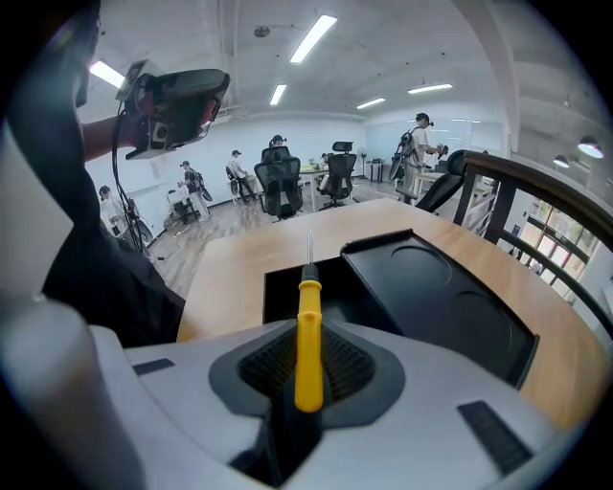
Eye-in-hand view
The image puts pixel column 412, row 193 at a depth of 1187 millimeters.
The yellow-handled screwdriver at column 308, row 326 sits 101 millimeters from the camera.
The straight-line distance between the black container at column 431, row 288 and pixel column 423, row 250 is 78 millimeters.
